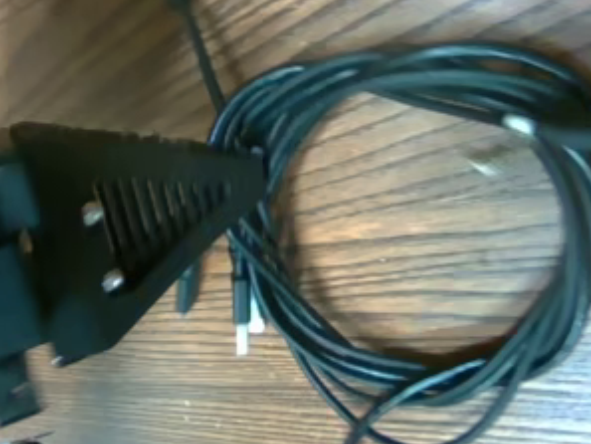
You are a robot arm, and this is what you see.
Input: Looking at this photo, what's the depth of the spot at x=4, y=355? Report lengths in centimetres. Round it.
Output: Maybe 15 cm.
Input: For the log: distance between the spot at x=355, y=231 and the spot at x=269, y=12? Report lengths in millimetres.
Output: 84 mm
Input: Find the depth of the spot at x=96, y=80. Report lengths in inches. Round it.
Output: The camera is 11 in from the spot at x=96, y=80.
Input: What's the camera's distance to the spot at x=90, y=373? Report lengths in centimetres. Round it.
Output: The spot at x=90, y=373 sits about 37 cm away.
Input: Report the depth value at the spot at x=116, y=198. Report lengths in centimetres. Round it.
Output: 19 cm from the camera.
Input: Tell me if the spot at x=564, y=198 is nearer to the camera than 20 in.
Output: yes
